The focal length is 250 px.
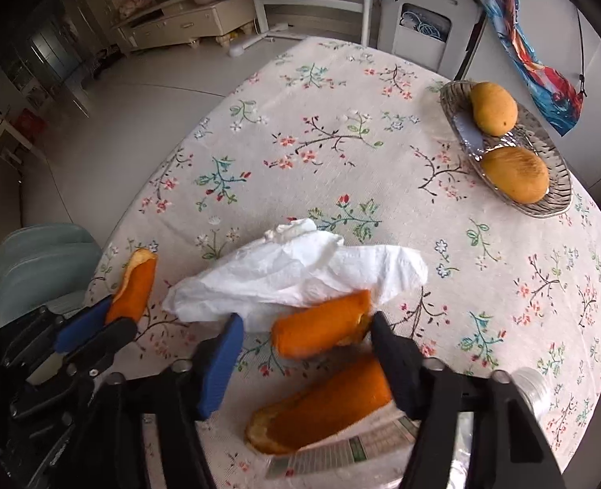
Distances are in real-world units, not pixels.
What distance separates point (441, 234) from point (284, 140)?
0.391ft

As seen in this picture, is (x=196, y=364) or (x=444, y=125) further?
(x=444, y=125)

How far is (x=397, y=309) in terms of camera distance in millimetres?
126

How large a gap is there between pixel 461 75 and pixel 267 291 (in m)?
1.119

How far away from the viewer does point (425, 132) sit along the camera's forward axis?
159 mm

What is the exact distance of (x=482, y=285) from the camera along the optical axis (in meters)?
0.123

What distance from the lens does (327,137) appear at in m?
0.157

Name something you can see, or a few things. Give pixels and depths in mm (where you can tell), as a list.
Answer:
- metal basket (553, 204)
- crumpled white tissue (295, 272): 111 mm

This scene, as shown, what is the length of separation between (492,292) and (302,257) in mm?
127

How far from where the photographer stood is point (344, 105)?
0.538ft

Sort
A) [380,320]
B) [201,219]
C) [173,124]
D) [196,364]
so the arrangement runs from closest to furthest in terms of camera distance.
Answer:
[196,364] → [380,320] → [201,219] → [173,124]

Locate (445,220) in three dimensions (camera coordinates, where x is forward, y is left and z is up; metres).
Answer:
(0.139, -0.094, 0.017)

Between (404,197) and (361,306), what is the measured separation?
7.8 centimetres

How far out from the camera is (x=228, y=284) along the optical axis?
107 mm

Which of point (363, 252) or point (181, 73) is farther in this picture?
point (181, 73)

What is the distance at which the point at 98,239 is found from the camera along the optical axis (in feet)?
2.105

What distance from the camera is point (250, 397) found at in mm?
116

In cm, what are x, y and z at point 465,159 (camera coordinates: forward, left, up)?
(15.3, -13.0, 6.9)
